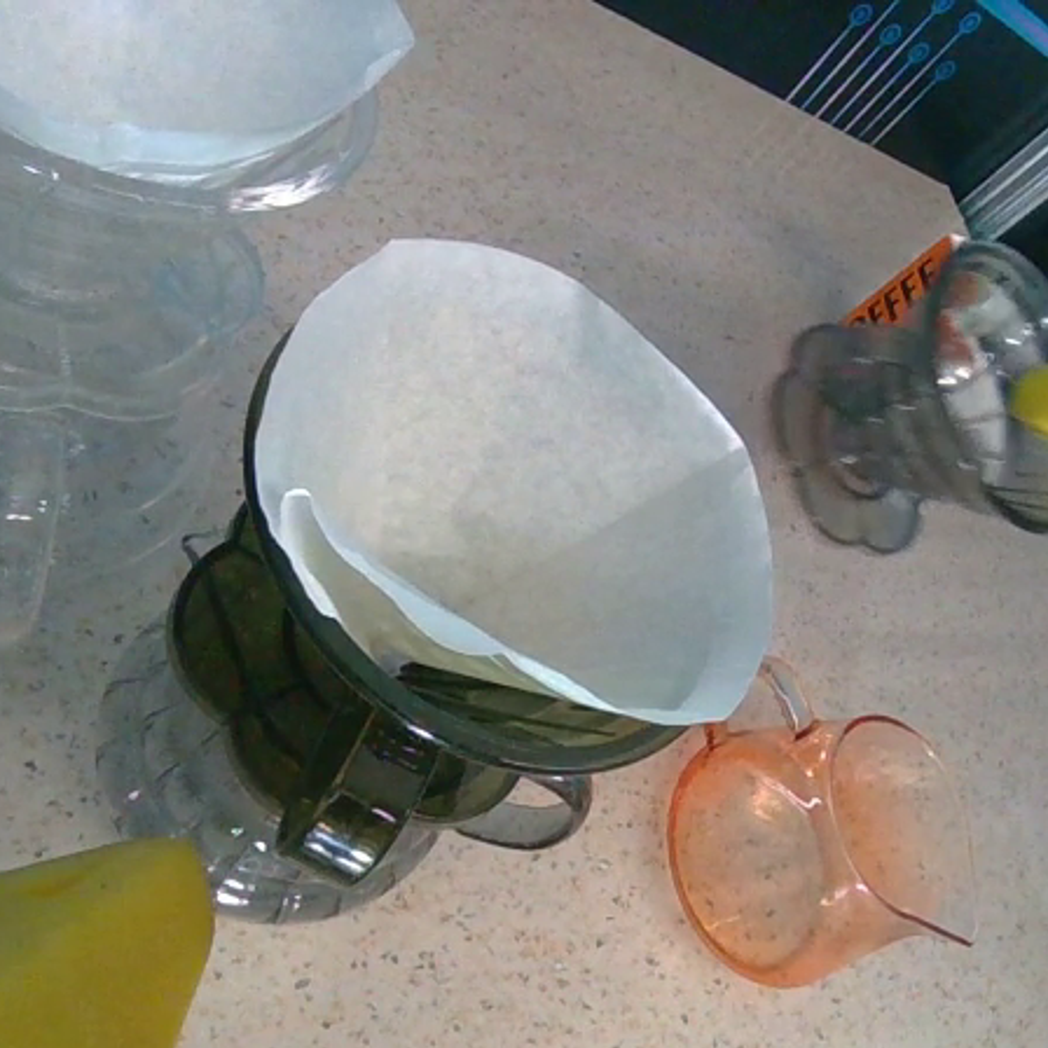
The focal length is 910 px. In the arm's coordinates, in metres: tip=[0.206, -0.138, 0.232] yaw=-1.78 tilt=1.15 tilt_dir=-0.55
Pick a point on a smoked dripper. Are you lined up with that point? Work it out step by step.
Smoked dripper: pixel (338, 749)
Spot straight below the gripper: (166, 1037)
Offset right in the picture: about -0.015 m (measured parallel to the ground, though from here the point appears right of the landing spot)
Offset up in the picture: about 0.033 m
Picture right, in the arm's axes = (cos(yaw), sin(yaw)) = (cos(-1.78), sin(-1.78)) = (-0.208, -0.978)
Picture up, in the arm's axes = (-sin(yaw), cos(yaw)) = (0.978, -0.208)
Move = offset right * picture right + offset up * picture up = -0.015 * (-0.208, -0.978) + 0.033 * (0.978, -0.208) = (0.035, 0.008) m
Goal = tip + move = (0.206, -0.138) + (0.035, 0.008) = (0.241, -0.130) m
Length of the move = sqrt(0.035^2 + 0.008^2) = 0.036 m
Lined up (within 0.02 m)? 0.036 >= 0.02, so no
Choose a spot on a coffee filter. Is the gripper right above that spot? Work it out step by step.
Coffee filter: pixel (513, 504)
Spot straight below the gripper: (166, 1037)
Offset right in the picture: about 0.019 m
Offset up in the picture: about 0.104 m
Picture right, in the arm's axes = (cos(yaw), sin(yaw)) = (cos(-1.78), sin(-1.78)) = (-0.208, -0.978)
Picture up, in the arm's axes = (-sin(yaw), cos(yaw)) = (0.978, -0.208)
Move = offset right * picture right + offset up * picture up = 0.019 * (-0.208, -0.978) + 0.104 * (0.978, -0.208) = (0.098, -0.040) m
Goal = tip + move = (0.206, -0.138) + (0.098, -0.040) = (0.304, -0.178) m
Length of the move = sqrt(0.098^2 + (-0.040)^2) = 0.106 m
Lined up (within 0.02 m)? 0.106 >= 0.02, so no
